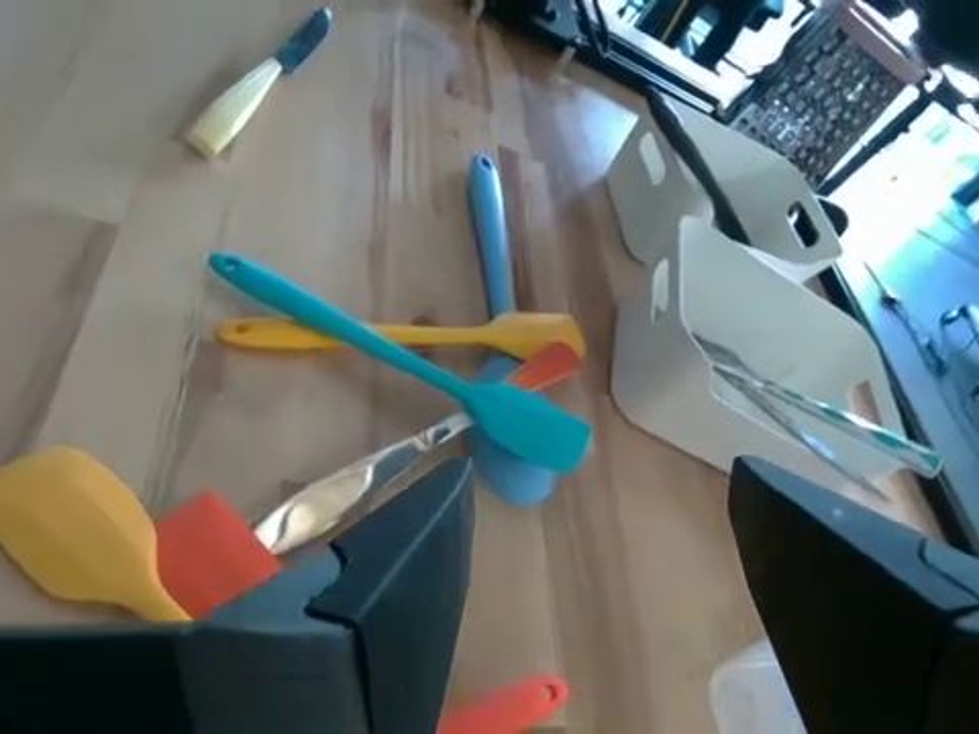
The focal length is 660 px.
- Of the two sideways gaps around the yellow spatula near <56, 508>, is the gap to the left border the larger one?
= no
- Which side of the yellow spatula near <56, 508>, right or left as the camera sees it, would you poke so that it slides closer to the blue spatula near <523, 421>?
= left
